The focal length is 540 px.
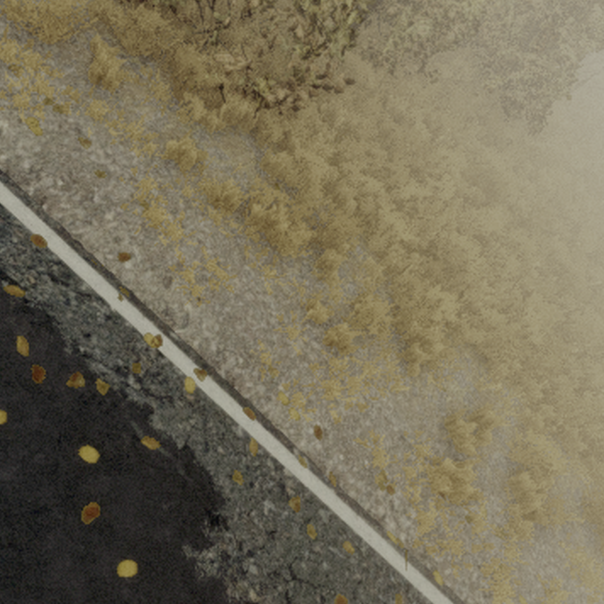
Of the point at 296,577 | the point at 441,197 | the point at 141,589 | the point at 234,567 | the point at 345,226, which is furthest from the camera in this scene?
the point at 441,197

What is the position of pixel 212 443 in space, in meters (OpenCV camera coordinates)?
(-0.80, 1.22, 4.73)

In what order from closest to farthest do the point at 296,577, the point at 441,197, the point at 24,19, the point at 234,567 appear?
the point at 234,567
the point at 296,577
the point at 24,19
the point at 441,197

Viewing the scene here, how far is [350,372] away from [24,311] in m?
3.66

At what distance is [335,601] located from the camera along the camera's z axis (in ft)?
16.0

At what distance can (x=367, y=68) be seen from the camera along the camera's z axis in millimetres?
9392

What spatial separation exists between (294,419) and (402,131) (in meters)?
6.52

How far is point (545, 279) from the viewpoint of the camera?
1128 centimetres

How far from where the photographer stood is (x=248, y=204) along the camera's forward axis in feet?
20.9

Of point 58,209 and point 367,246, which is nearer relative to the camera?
point 58,209

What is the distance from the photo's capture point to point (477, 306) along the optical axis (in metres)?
8.85

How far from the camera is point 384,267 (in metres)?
7.54

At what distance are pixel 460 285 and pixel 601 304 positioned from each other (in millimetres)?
4361

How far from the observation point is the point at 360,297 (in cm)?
700

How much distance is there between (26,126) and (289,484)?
4.26 metres

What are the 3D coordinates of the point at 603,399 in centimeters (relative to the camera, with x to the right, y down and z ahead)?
(498, 160, 991)

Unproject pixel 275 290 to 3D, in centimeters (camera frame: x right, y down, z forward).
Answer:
(-33, -14, 627)

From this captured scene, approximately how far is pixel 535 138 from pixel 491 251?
638 cm

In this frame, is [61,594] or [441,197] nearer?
[61,594]

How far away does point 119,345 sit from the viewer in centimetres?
452

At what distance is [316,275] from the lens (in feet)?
22.3

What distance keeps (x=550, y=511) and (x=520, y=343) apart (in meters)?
2.63

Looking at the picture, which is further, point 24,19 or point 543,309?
point 543,309
